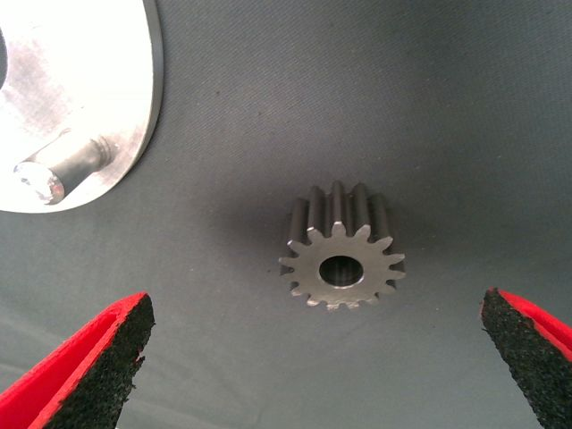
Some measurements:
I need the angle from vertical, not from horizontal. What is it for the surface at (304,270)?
90 degrees
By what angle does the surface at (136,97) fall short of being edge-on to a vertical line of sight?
86 degrees
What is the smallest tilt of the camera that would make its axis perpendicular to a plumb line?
55 degrees
